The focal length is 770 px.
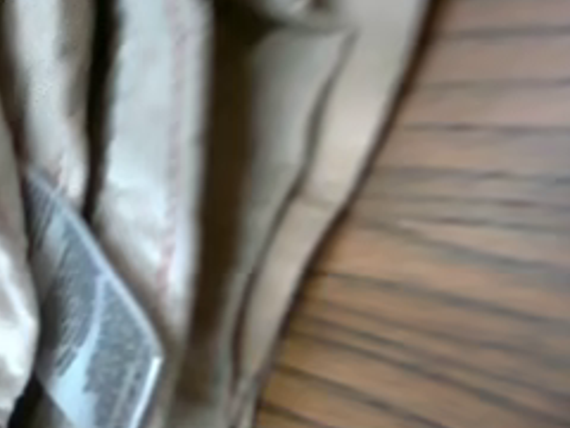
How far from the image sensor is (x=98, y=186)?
0.15 meters

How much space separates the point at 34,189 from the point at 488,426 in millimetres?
98

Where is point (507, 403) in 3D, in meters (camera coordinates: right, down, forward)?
(0.040, 0.035, 0.155)

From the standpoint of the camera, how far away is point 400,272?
0.16 m

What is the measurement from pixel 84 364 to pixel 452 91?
0.09m

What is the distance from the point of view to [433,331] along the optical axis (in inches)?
6.32

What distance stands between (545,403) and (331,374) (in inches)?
1.56

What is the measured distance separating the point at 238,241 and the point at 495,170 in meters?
0.05

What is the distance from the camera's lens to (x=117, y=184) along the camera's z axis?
0.485ft

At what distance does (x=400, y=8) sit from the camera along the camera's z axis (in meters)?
0.15

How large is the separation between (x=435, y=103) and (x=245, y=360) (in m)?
0.07

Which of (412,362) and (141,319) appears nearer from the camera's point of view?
(141,319)

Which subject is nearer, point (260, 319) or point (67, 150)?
point (67, 150)

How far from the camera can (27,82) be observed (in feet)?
0.49

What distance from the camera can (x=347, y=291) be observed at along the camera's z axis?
0.547ft

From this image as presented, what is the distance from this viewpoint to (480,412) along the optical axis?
157mm

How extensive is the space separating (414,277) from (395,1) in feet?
0.17

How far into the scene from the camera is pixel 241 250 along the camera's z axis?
0.17m

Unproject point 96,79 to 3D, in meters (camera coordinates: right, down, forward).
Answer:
(-0.038, -0.027, 0.153)

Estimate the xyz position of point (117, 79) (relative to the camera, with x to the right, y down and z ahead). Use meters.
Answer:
(-0.033, -0.026, 0.149)
